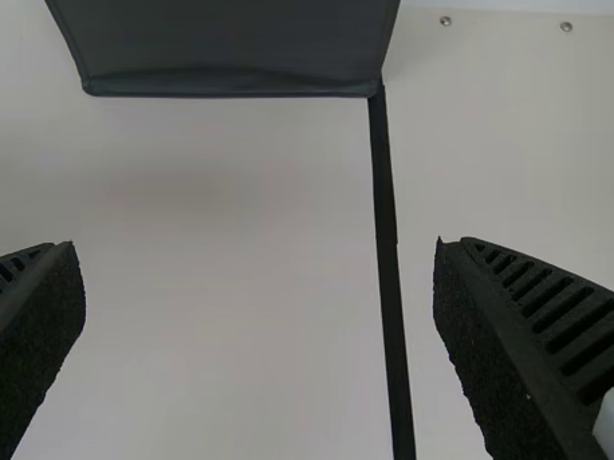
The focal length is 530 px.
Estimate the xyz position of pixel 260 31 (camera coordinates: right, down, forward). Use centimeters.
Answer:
(-4.0, -17.0, 44.7)

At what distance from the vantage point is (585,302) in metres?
0.087

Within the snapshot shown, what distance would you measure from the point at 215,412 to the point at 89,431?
0.311ft

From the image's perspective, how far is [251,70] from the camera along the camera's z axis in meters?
0.497

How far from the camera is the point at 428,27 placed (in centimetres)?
58.7

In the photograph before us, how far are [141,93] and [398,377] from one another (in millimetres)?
359

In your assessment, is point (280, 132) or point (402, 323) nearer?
point (402, 323)

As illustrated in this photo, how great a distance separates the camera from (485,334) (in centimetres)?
8.9

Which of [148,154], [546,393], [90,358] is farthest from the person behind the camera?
[148,154]

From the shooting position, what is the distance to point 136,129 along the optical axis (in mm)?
506

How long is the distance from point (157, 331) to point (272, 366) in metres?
0.098

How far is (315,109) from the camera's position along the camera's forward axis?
1.738ft

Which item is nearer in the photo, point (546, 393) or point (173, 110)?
point (546, 393)

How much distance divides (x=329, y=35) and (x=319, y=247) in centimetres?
18.7

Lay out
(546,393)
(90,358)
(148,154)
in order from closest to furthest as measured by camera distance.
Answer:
(546,393)
(90,358)
(148,154)

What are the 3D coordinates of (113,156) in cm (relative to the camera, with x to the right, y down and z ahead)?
(-18.3, -7.0, 49.2)

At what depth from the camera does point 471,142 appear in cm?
52.6

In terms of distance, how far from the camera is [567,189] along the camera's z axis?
0.512m

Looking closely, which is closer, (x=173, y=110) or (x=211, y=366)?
(x=211, y=366)

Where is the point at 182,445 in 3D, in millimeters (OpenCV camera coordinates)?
(-93, 162, 394)

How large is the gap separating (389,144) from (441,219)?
91 millimetres

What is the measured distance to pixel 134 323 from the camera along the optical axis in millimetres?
429

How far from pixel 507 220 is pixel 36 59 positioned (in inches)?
19.58
